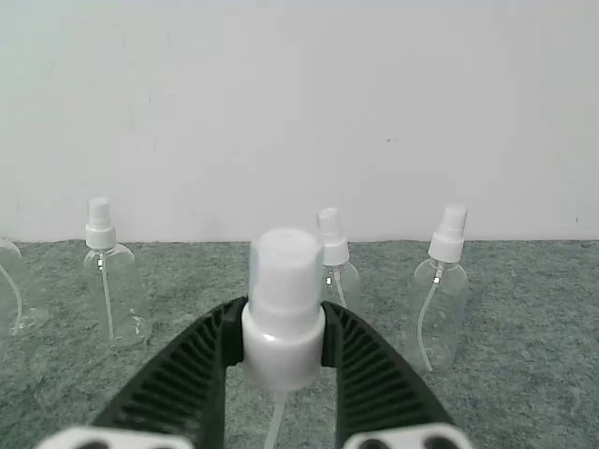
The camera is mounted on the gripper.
Prompt: The spot at <36, 348> and the spot at <187, 125>: which one is nearer to the camera?
Response: the spot at <36, 348>

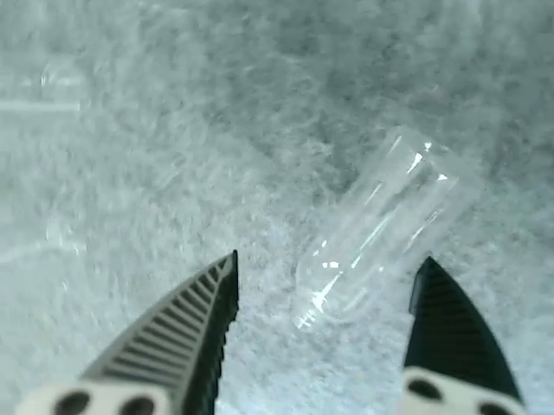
Prompt: The spot at <301, 41> and the spot at <328, 337>: which one is nearer to the camera?
Response: the spot at <301, 41>

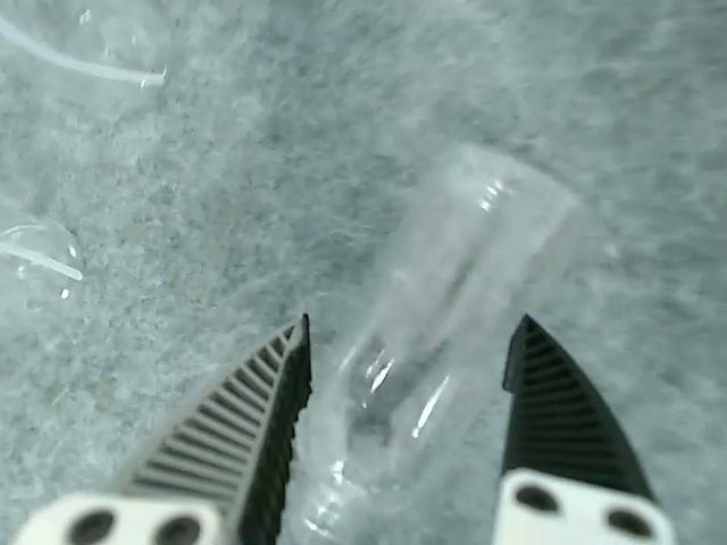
Prompt: The spot at <445, 401> and the spot at <552, 503>: which one is nearer to the camera?
Response: the spot at <552, 503>

